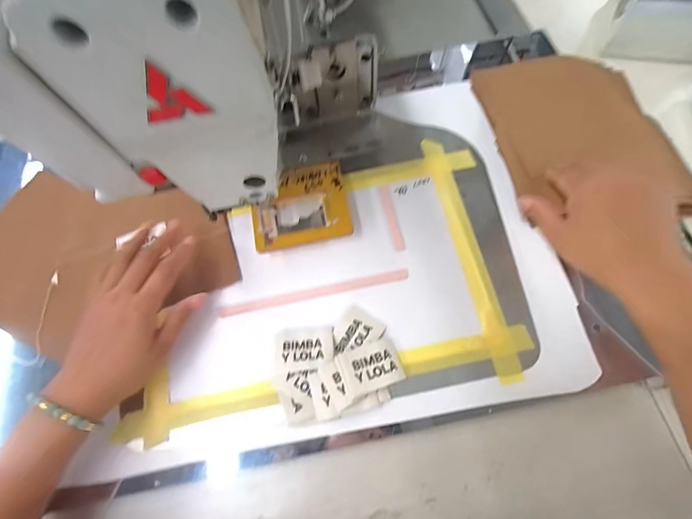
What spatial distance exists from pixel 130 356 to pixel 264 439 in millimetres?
140

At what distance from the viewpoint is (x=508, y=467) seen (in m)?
0.292

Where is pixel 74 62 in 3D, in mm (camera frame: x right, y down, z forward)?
(-131, -95, 157)

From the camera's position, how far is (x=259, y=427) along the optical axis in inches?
11.70

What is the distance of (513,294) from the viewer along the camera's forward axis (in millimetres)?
330

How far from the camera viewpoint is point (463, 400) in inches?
11.85

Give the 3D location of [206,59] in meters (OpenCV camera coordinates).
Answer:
(-0.073, -0.105, 0.173)

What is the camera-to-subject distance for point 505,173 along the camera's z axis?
0.372 meters

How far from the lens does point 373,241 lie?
363 millimetres

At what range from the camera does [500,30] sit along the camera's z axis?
48.1 centimetres

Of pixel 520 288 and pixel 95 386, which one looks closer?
pixel 95 386

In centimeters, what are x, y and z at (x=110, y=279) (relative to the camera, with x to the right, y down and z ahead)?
(-21.7, 1.8, 30.2)

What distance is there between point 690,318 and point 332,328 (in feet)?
0.934

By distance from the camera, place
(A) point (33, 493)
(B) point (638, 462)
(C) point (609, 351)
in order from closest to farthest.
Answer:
(A) point (33, 493), (B) point (638, 462), (C) point (609, 351)

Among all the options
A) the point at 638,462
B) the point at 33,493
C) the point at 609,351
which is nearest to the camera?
the point at 33,493

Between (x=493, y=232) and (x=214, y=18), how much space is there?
0.311 meters

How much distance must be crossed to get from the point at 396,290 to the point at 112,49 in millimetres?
279

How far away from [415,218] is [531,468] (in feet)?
0.847

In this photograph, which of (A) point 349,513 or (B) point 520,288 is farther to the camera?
(B) point 520,288

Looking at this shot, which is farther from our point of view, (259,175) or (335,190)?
(335,190)

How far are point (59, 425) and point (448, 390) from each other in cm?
32.1

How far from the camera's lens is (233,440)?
0.987 feet

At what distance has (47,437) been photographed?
0.814 feet
